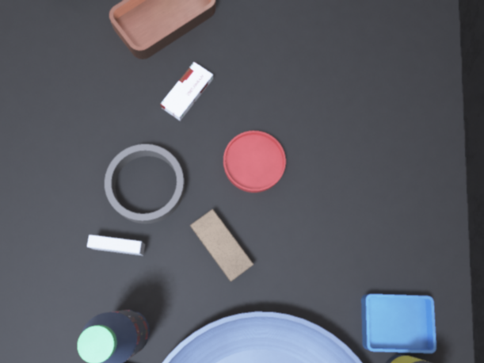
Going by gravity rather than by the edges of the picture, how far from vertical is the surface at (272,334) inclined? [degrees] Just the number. 65
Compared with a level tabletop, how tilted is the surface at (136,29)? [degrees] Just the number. 0
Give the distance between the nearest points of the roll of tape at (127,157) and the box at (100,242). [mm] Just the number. 24
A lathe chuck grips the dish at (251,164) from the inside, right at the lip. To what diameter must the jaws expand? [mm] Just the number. 71
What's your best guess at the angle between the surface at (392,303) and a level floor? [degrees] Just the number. 0
